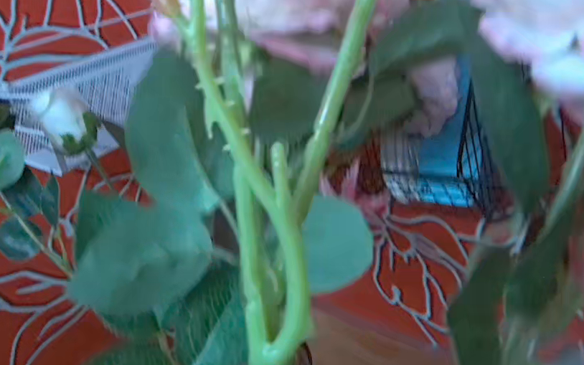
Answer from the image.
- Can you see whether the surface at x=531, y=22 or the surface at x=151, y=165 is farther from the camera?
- The surface at x=151, y=165
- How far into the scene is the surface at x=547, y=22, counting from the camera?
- About 0.115 metres
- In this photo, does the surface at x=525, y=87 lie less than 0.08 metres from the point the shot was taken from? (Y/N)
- N
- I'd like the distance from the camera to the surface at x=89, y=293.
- About 0.140 metres
